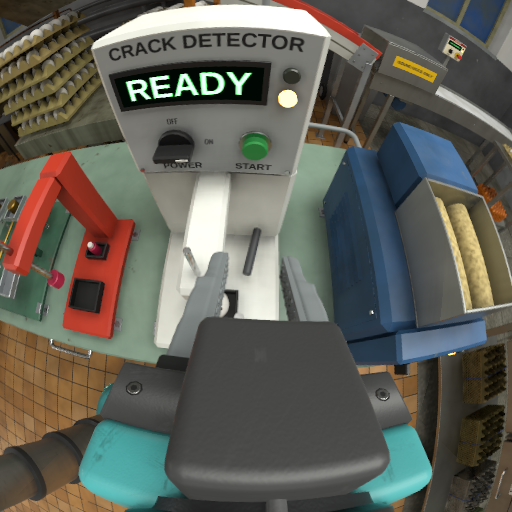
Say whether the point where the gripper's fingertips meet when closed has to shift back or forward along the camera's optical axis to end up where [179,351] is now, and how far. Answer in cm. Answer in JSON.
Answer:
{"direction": "back", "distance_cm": 9.1}

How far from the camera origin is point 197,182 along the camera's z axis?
0.843ft

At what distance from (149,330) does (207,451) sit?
1.338 feet

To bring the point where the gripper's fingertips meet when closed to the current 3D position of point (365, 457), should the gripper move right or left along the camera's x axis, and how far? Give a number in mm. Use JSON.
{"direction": "right", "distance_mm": 16}

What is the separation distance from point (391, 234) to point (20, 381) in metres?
2.102

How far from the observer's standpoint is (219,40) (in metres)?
0.121

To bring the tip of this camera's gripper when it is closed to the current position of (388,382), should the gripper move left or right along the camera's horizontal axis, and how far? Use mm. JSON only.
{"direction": "right", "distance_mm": 40}

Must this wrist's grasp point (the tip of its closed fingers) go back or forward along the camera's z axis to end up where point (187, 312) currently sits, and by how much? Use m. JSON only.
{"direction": "back", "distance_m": 0.070}

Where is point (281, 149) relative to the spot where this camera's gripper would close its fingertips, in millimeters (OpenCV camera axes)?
(27, -114, 56)

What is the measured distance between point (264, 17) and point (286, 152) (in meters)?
0.136

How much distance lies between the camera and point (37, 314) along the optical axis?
34.6cm

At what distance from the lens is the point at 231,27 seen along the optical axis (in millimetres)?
112

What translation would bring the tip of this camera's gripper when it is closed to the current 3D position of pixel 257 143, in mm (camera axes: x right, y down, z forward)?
(2, -109, 34)

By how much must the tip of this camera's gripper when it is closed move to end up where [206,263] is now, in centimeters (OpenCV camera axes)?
(-4.5, 0.1, 4.9)

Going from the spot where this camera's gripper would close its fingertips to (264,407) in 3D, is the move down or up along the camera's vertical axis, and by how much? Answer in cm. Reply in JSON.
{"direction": "down", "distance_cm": 1.6}

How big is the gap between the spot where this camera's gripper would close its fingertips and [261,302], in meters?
0.220

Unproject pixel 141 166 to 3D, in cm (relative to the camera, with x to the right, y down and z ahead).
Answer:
(-13.3, -10.4, 24.3)

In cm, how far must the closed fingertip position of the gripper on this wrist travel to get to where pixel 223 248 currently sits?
7.9

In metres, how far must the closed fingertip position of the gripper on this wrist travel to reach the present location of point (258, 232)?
0.222

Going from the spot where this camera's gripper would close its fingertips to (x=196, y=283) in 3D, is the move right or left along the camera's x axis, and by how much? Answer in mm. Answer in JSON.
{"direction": "left", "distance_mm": 30}
